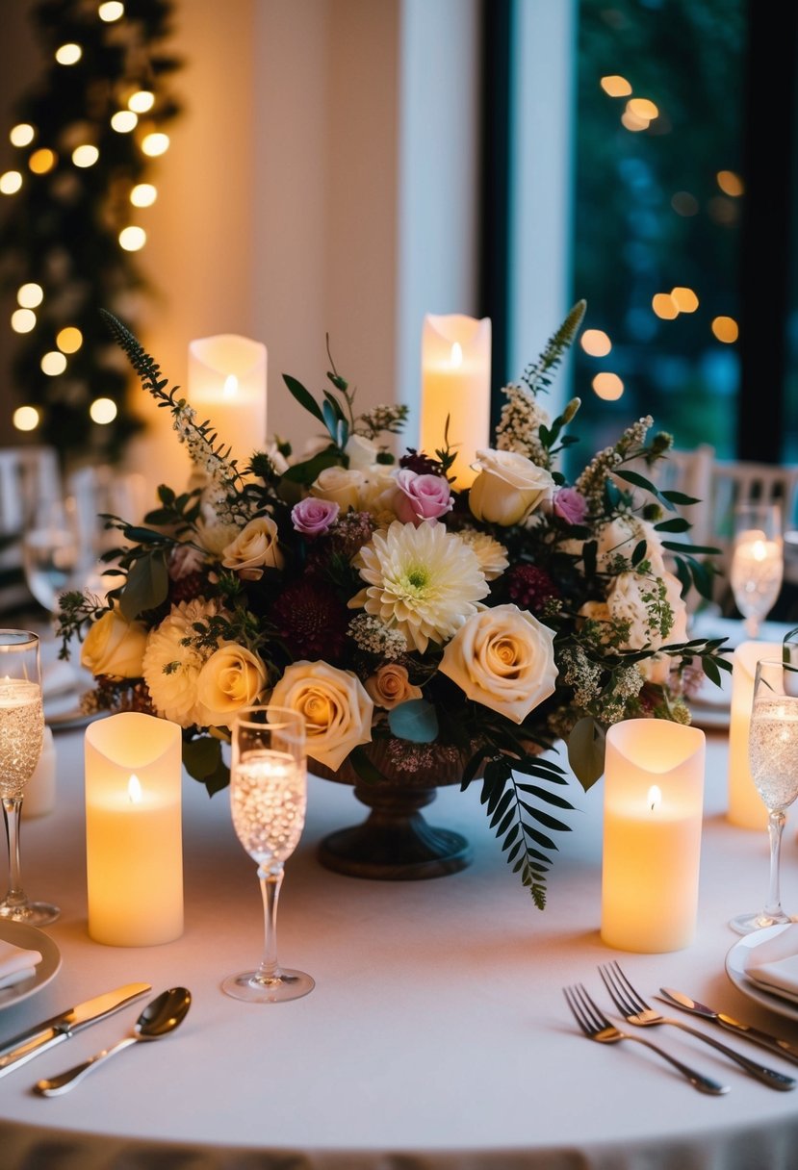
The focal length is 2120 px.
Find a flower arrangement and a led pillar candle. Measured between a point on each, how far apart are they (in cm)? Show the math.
Flower arrangement: pixel (406, 601), depth ≈ 151.3 cm
Led pillar candle: pixel (135, 830), depth ≈ 147.4 cm
Gap in the image plane ≈ 24.7 cm
Depth gap = 151.3 - 147.4 = 3.9 cm
Straight-line distance = √(gap in the image plane² + depth gap²) = √(24.7² + 3.9²) = 25.0 cm
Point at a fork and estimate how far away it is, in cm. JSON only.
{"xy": [653, 1018], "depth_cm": 137.0}
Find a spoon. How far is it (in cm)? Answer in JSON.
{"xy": [142, 1030], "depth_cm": 134.2}
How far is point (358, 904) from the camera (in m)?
1.576
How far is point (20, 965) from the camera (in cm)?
136.2
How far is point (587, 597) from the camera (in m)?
1.650
